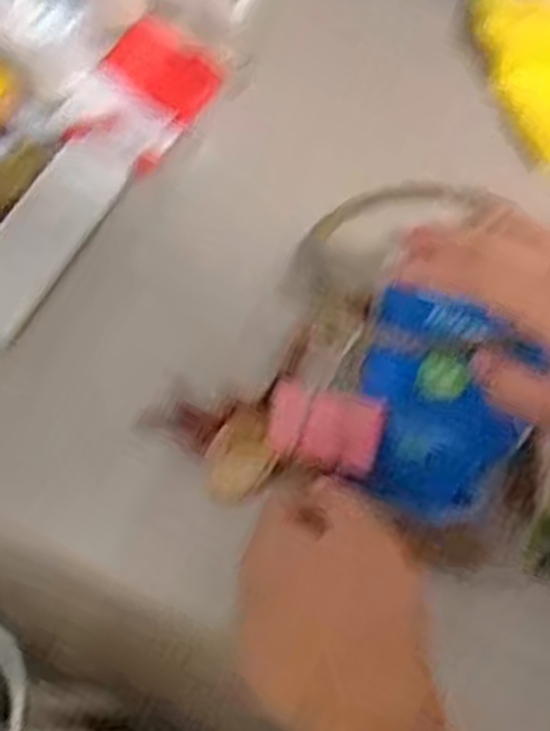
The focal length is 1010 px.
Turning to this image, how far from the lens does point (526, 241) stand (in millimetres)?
417

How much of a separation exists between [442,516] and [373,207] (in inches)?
7.46

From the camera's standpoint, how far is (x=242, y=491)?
0.488m

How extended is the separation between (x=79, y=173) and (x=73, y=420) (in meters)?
0.138

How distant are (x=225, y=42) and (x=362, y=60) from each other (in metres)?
0.085

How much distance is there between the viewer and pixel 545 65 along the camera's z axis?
599mm

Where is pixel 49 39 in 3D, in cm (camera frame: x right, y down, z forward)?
(-12.4, -17.9, 55.0)

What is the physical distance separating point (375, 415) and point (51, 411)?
20.1cm

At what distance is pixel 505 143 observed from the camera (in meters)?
0.600

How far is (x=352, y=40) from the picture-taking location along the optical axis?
2.001 feet

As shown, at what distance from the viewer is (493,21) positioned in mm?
604

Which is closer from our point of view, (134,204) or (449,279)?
(449,279)

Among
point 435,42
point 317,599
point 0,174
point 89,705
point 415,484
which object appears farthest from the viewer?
point 89,705

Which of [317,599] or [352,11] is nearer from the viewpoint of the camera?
[317,599]

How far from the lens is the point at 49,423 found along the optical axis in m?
0.564

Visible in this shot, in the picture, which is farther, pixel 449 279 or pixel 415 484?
pixel 415 484

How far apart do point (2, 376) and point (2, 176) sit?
0.357 ft

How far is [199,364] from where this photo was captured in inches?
22.91

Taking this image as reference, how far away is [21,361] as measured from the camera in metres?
0.554

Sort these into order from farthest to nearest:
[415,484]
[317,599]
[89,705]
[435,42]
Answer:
[89,705]
[435,42]
[415,484]
[317,599]

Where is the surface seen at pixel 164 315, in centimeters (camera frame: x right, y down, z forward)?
(-6.3, -2.8, 57.3)

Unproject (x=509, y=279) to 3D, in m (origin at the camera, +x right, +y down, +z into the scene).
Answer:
(0.092, -0.034, 0.397)

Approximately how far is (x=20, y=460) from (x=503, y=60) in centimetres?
36.6
